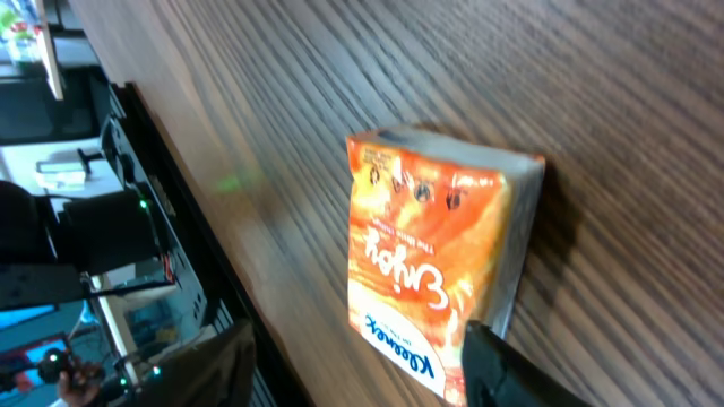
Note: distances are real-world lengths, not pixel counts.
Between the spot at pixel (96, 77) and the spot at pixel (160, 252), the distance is 234.8 centimetres.
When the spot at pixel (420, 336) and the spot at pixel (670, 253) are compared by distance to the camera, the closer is the spot at pixel (670, 253).
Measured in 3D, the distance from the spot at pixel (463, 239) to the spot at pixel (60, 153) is 292.6 centimetres.
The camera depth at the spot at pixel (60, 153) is 228.7 centimetres.
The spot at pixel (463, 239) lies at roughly 8.6 centimetres from the camera.
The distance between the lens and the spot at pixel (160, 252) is 29.3 centimetres.
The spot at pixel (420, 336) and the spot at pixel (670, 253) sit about 6.2 centimetres from each other.
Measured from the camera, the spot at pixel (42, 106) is 197.3 centimetres away.
